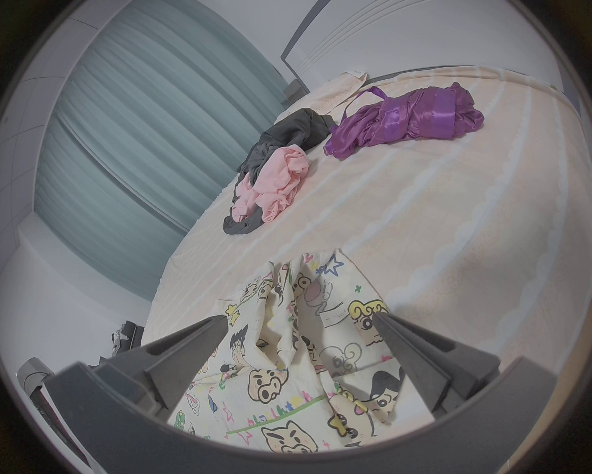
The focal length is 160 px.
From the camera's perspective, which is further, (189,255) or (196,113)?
(196,113)

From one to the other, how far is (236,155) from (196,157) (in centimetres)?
37.5

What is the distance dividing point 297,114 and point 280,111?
1307 millimetres

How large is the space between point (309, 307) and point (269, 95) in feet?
5.659

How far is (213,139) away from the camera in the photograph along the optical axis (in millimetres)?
1179

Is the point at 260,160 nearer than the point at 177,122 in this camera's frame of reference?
Yes

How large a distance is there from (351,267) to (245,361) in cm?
14.8

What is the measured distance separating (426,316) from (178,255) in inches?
52.48

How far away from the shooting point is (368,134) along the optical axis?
238 millimetres

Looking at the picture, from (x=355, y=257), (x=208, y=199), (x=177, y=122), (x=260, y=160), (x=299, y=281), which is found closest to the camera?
(x=355, y=257)

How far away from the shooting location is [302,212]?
0.902 feet

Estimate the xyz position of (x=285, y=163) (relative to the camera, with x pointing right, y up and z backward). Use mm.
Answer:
(-20, 149, -303)

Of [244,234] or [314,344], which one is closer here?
[314,344]

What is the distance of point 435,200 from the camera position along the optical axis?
13.3cm

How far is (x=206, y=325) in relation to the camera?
0.072 metres

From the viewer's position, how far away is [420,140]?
18.5cm

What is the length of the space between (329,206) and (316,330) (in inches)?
6.74

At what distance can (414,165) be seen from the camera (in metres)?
0.172

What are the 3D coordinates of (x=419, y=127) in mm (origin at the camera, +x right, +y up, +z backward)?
(186, 165, -170)

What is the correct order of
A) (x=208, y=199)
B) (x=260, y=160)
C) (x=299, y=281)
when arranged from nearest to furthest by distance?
(x=299, y=281), (x=260, y=160), (x=208, y=199)

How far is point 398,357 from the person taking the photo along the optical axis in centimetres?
6.0

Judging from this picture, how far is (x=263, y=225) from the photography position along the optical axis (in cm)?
34.8

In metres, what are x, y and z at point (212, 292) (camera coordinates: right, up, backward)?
(-0.190, -0.124, -0.331)
